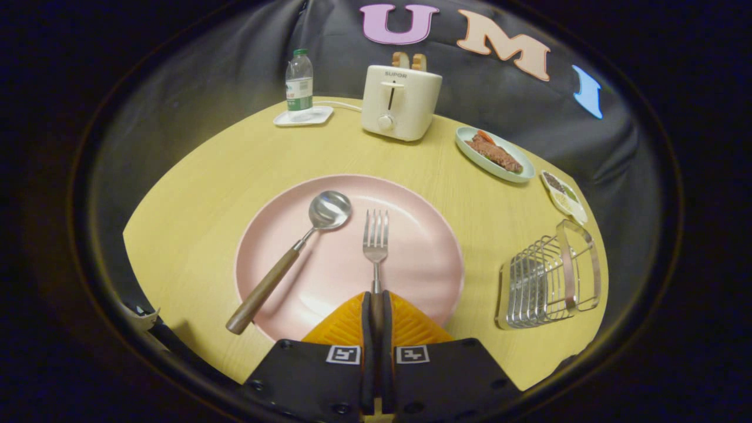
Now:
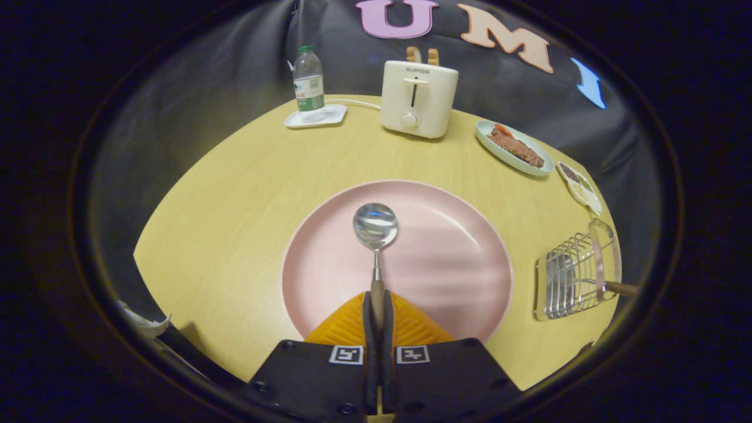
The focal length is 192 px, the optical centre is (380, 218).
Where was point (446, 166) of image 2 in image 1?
[417, 168]
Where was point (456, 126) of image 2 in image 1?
[436, 131]
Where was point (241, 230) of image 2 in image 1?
[219, 216]
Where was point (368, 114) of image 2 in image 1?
[352, 117]
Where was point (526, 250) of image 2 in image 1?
[492, 254]
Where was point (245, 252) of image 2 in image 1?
[219, 236]
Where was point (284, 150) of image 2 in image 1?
[267, 146]
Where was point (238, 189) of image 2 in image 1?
[222, 180]
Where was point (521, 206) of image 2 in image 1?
[492, 210]
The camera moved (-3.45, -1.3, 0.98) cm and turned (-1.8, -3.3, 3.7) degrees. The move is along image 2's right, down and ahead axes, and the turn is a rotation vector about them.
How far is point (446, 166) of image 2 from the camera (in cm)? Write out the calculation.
In image 1: (417, 168)
Lens distortion: too large to triangulate
Estimated depth ≈ 28.4 cm
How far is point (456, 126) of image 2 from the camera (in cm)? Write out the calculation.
In image 1: (436, 131)
Lens distortion: too large to triangulate
Estimated depth ≈ 38.6 cm
